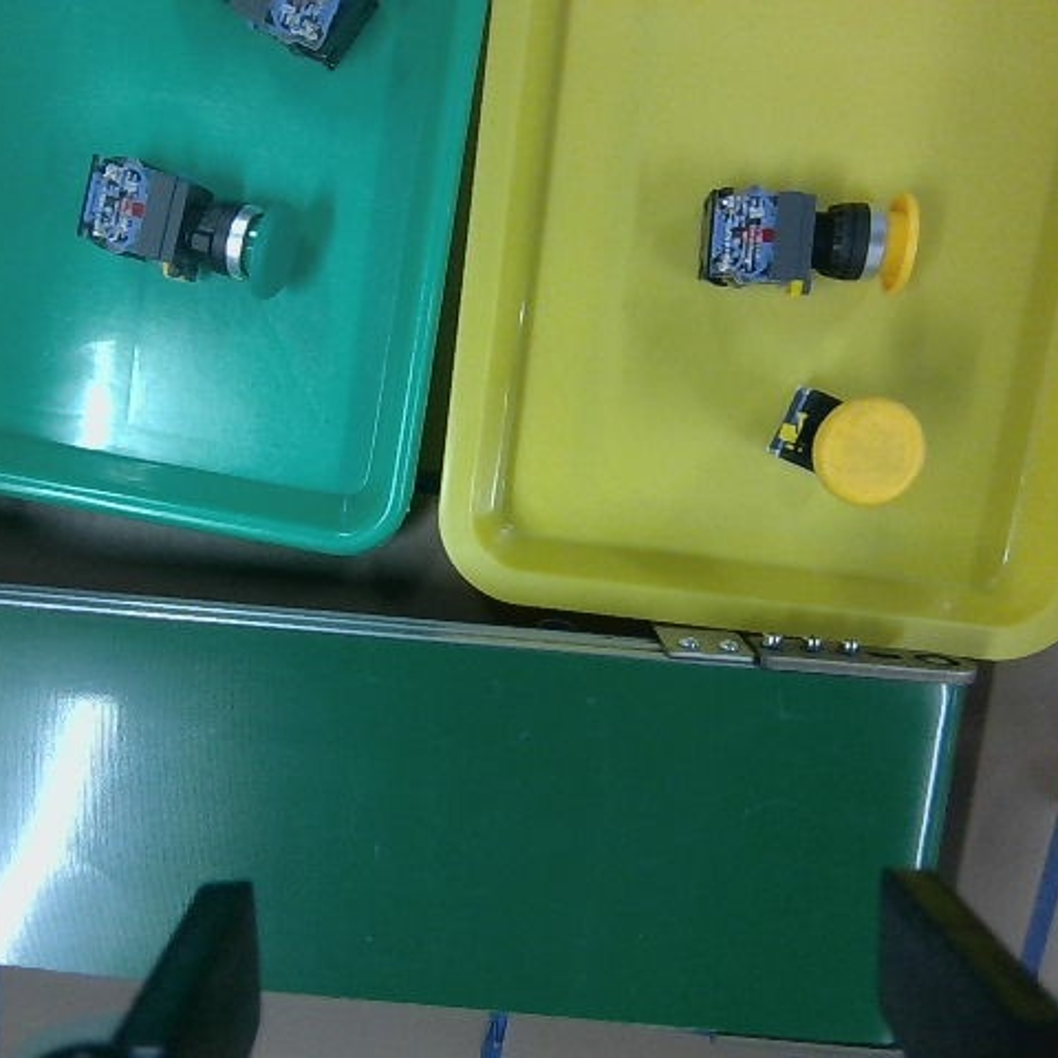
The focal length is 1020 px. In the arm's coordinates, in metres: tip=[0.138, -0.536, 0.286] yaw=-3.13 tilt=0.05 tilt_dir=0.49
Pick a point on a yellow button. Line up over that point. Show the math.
Yellow button: at (869, 441)
Spot straight below the gripper: (542, 601)
Error right in the image ≈ 0.115 m
Error up in the image ≈ 0.064 m
Image right, in the arm's axes = (cos(yaw), sin(yaw)) = (cos(-3.13), sin(-3.13)) = (-1.000, -0.012)
Image up, in the arm's axes = (-sin(yaw), cos(yaw)) = (0.012, -1.000)
Move = error right · image right + error up · image up = 0.115 · (-1.000, -0.012) + 0.064 · (0.012, -1.000) = (-0.114, -0.065) m
Target = tip + move = (0.138, -0.536) + (-0.114, -0.065) = (0.024, -0.601) m
Distance to move = √((-0.114)² + (-0.065)²) = 0.131 m
Lined up before moving (within 0.02 m)? 0.131 ≥ 0.02, so no
